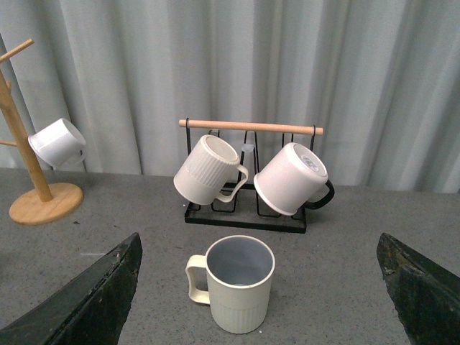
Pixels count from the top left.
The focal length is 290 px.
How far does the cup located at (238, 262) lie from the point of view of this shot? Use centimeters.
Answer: 40.0 centimeters
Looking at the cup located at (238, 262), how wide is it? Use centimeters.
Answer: 10.6 centimeters
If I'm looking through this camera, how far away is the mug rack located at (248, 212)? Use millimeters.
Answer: 569 millimeters
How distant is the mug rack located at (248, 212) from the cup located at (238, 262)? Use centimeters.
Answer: 17.7 centimeters
